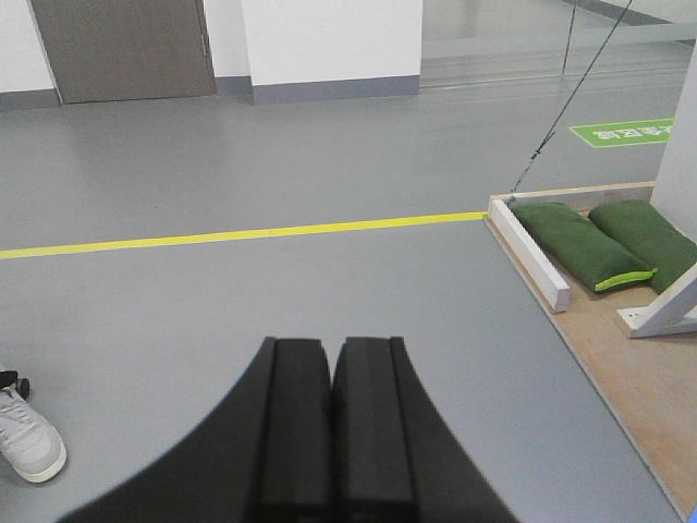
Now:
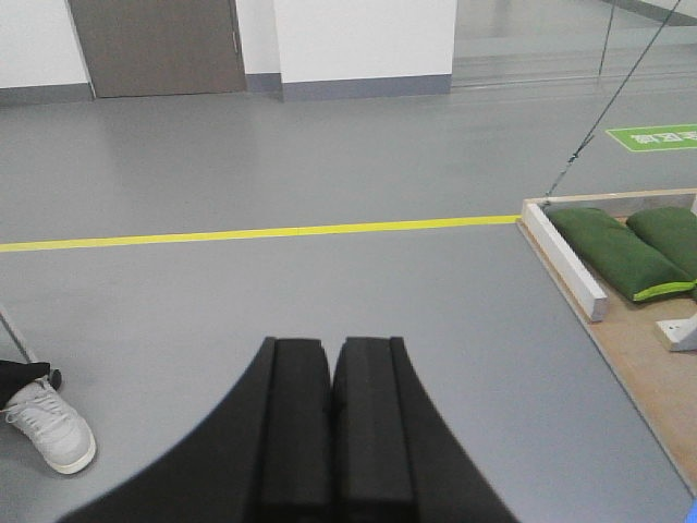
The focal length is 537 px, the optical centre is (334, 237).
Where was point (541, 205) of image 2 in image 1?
[506, 201]
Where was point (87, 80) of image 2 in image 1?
[53, 85]
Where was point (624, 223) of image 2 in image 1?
[586, 217]
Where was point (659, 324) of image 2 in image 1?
[619, 312]
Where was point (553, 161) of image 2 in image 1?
[519, 158]
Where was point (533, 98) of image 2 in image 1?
[498, 97]
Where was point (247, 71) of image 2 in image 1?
[217, 74]
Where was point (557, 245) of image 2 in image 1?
[521, 239]
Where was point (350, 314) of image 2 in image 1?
[321, 313]
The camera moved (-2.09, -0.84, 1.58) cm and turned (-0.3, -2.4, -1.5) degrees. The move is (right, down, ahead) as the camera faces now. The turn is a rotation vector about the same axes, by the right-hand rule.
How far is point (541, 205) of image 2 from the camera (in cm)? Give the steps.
In image 1: (506, 201)
Lens distortion: small
With the camera's turn undone = (506, 201) rotated by (0.3, 2.4, 1.5) degrees = (532, 203)
Parallax in x = 532 − 541 = -9 px, too small to triangulate
Depth ≈ 176.4 cm
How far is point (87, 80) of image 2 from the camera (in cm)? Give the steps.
In image 1: (53, 85)
Lens distortion: small
With the camera's turn undone = (53, 85) rotated by (0.3, 2.4, 1.5) degrees = (85, 78)
Parallax in x = 85 − 87 = -2 px, too small to triangulate
Depth ≈ 319.4 cm
